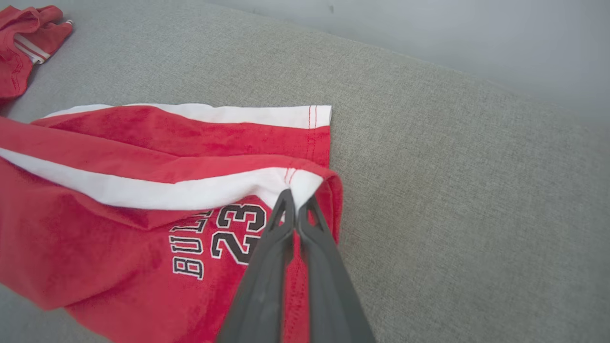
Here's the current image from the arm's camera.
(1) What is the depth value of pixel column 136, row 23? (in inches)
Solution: 11.1
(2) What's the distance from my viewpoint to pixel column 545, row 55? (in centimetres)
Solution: 24.8
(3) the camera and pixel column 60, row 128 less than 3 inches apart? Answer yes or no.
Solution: No
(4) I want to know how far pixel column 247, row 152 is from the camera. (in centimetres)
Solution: 17.8
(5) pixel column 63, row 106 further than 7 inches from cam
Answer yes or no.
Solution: Yes
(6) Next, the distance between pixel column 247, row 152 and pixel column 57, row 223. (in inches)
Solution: 4.9
